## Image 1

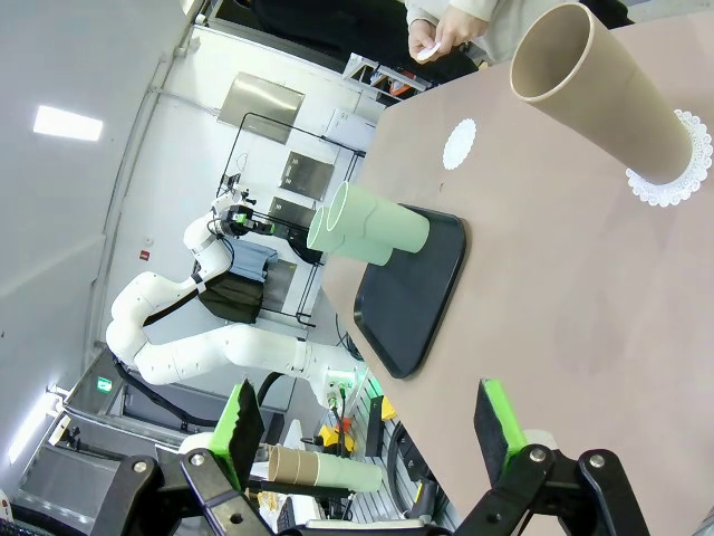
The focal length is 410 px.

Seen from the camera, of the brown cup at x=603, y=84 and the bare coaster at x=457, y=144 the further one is the bare coaster.
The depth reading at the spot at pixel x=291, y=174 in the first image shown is 4272 mm.
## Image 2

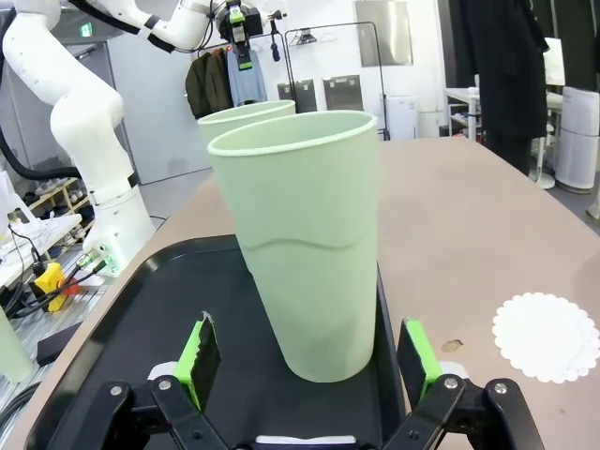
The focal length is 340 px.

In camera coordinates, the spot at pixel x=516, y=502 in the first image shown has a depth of 75 mm.
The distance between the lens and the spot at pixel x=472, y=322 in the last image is 237 mm.
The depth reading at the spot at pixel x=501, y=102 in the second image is 1610 mm.
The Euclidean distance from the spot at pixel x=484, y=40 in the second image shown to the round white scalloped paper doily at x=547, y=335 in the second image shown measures 1989 mm.
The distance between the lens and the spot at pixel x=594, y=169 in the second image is 2032 mm.
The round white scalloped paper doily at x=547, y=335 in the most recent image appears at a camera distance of 205 mm.
